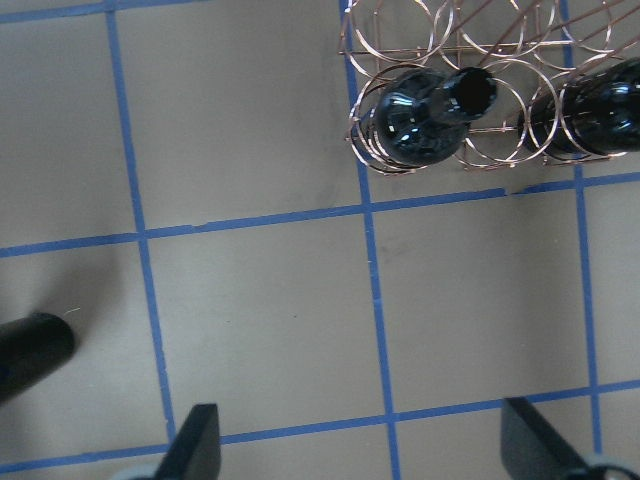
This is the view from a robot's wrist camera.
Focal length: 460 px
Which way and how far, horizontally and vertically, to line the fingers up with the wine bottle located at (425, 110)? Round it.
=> 6 centimetres to the right and 13 centimetres up
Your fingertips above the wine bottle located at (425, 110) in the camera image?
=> no
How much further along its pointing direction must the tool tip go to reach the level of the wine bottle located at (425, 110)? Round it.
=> 16 centimetres
